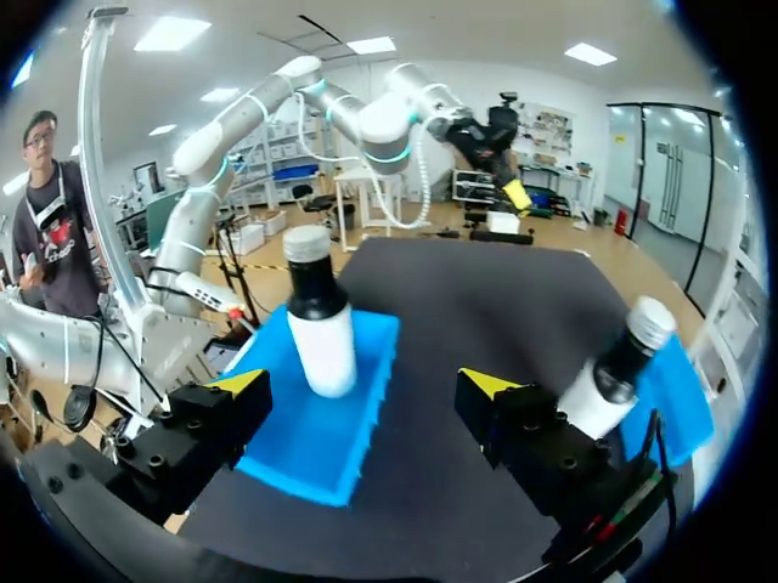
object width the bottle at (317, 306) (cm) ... 5.8
